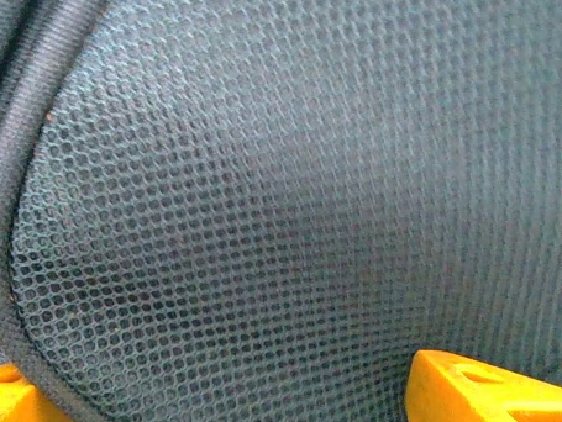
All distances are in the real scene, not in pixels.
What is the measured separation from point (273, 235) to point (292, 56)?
3.1 cm

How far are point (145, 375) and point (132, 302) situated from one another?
0.044 ft

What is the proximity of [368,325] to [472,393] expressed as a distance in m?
0.023

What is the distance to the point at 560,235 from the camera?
93 millimetres

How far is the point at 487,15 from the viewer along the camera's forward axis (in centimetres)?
8.5

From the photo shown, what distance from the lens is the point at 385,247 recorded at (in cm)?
9.1

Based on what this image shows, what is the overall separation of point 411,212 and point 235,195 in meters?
0.032

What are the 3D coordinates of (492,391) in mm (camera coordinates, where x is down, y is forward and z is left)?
(28, 78, -32)

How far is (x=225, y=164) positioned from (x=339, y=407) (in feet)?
0.175

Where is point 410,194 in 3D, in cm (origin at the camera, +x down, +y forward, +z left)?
(-0.3, 8.8, -2.3)

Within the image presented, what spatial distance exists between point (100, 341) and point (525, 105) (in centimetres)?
8.6

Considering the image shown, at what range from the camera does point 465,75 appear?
8.6 centimetres

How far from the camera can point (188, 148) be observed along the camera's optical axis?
8.0cm

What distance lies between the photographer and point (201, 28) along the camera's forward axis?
7.9 cm

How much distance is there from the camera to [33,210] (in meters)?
0.079

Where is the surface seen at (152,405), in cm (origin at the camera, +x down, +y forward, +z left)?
(3.5, 8.5, 2.3)

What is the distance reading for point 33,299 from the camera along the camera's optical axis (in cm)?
8.1

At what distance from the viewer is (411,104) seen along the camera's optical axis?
8.5cm
